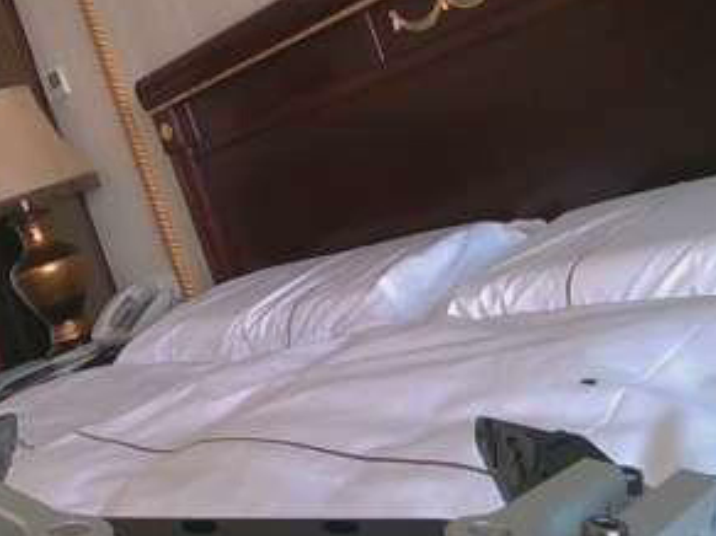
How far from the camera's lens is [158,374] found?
1.450 m

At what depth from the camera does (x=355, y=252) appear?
6.112 ft

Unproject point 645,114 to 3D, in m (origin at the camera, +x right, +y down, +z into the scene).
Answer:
(0.414, -0.227, 1.480)

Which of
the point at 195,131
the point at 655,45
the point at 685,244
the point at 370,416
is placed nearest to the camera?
the point at 370,416

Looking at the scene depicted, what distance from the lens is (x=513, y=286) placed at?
3.842 feet

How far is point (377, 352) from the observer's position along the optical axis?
985 millimetres

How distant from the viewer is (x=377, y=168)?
1.872 metres

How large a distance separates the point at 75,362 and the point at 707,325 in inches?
71.38

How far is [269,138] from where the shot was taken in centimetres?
205.3

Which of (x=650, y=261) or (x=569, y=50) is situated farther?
(x=569, y=50)

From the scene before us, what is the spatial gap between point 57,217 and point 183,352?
1151mm

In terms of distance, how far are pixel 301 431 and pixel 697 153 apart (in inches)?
34.67

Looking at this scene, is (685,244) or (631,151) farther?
(631,151)

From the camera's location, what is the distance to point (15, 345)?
363.8 cm

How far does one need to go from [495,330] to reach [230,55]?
1288 millimetres

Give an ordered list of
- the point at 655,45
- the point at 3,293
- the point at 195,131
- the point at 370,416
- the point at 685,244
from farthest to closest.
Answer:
the point at 3,293 → the point at 195,131 → the point at 655,45 → the point at 685,244 → the point at 370,416

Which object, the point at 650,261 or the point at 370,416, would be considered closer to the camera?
the point at 370,416

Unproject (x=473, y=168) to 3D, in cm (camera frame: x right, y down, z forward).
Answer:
(19.5, -17.5, 172.4)

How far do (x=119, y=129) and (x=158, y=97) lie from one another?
1.085 ft

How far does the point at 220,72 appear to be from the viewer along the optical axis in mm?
2070

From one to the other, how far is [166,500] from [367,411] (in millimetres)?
178

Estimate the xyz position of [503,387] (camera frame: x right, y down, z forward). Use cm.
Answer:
(10.4, 8.8, 74.8)

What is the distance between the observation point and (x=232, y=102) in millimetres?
2085
